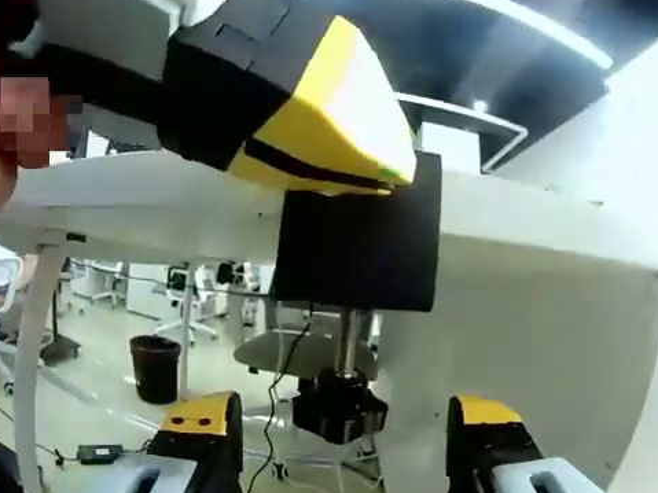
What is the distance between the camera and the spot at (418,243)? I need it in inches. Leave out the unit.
3.3

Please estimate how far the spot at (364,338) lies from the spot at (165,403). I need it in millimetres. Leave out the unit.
1049

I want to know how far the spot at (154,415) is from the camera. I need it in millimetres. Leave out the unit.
961

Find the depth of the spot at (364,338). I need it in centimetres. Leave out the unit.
129.1

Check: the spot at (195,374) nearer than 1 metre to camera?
No.

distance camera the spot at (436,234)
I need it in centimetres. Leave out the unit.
8.5

